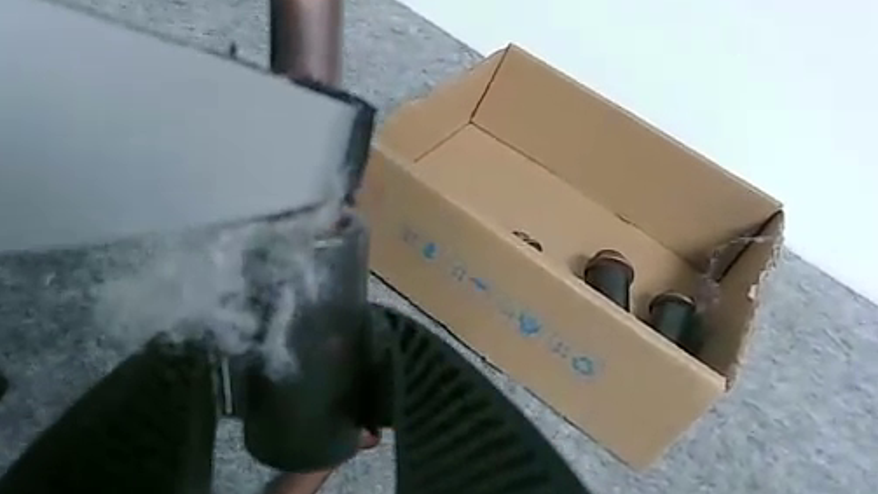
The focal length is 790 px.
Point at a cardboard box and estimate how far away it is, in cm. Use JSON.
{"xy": [512, 149], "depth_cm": 41.8}
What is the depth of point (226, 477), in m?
0.224
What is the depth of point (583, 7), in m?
0.461
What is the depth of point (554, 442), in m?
0.273
